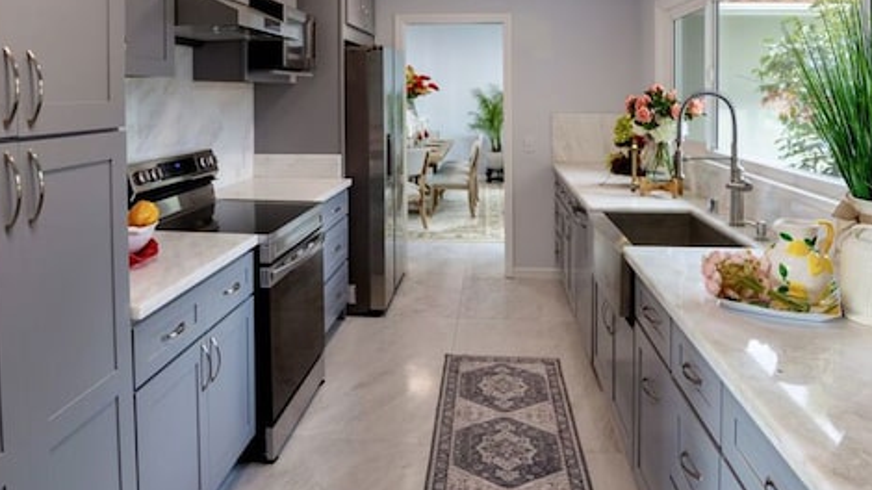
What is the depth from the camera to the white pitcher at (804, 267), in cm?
167.6
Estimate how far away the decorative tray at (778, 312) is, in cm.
164.3
